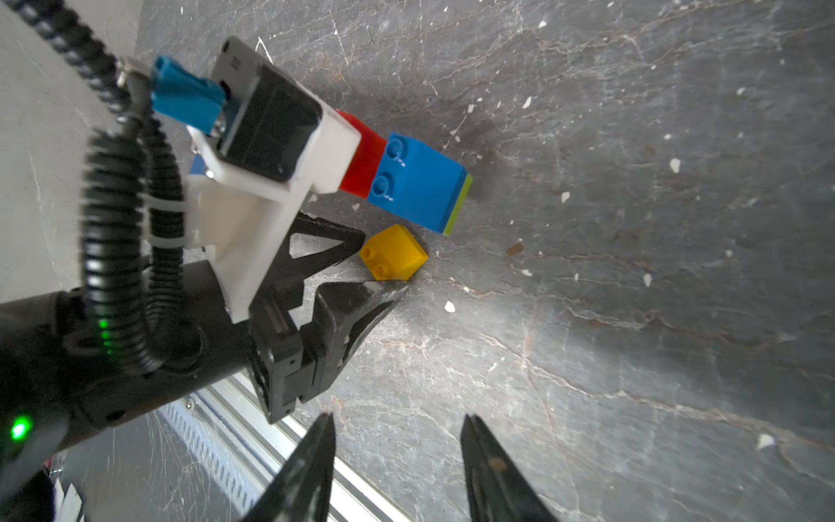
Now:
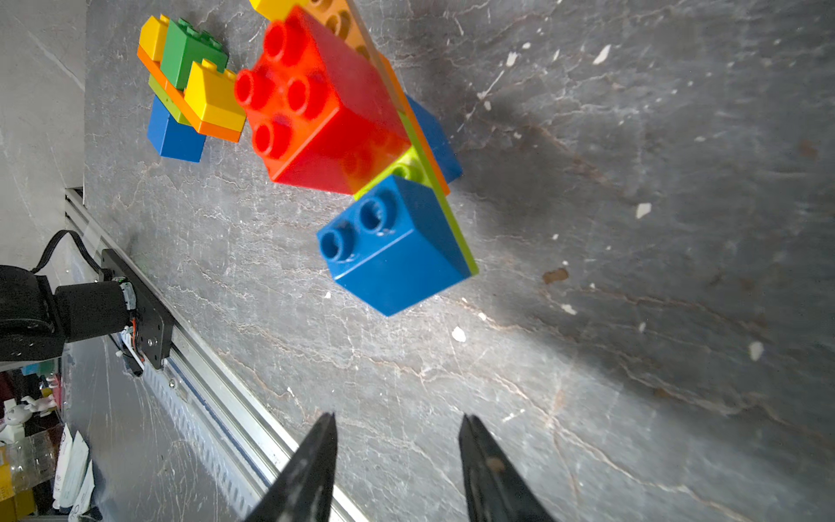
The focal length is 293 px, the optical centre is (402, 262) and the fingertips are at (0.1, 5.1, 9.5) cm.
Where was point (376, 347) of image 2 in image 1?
[384, 330]
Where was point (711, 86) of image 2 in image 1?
[592, 117]
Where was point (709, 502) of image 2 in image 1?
[640, 399]
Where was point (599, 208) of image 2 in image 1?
[537, 199]
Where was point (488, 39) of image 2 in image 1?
[454, 97]
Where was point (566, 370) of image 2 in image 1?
[530, 319]
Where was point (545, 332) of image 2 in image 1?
[513, 293]
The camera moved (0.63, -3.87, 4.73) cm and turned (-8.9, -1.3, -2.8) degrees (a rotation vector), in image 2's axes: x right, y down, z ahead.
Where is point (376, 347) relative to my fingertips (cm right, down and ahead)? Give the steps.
Same point in image 1: (384, 330)
Lens distortion: small
Corrected for the turn = (384, 330) rotated by (8.9, 1.3, 2.8) degrees = (389, 283)
Disparity in y = 283 - 347 = -64 px
Pixels from centre = 283 - 262 = 21 px
Depth = (focal length * move down - pixels from centre * move ahead) / disparity = (293 * (-3.87) - 21 * 4.73) / (-64) = (-1133.91 - 99.33) / (-64) = -1233.24 / (-64) = 19.3 cm
Right of the camera ≈ -1.7 cm
Down from the camera ≈ 5.2 cm
Offset = (right, down, depth) - fingertips = (-1.7, 5.2, 19.3) - (0.1, 5.1, 9.5) = (-1.8, 0.1, 9.8) cm
If I closed now, would that point be between the fingertips? no
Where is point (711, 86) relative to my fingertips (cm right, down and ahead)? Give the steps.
Same point in image 1: (592, 117)
Lens distortion: small
Corrected for the turn = (592, 117) rotated by (8.9, 1.3, 2.8) degrees = (629, 63)
Disparity in x = 629 - 711 = -82 px
Pixels from centre = 629 - 402 = 227 px
Depth = (focal length * move right - pixels from centre * move ahead) / disparity = (293 * 0.63 - 227 * 4.73) / (-82) = (184.59 - 1073.71) / (-82) = -889.12 / (-82) = 10.8 cm
Right of the camera ≈ 11.5 cm
Down from the camera ≈ -6.0 cm
Offset = (right, down, depth) - fingertips = (11.5, -6.0, 10.8) - (0.1, 5.1, 9.5) = (11.4, -11.1, 1.3) cm
If I closed now, would that point be between the fingertips? no
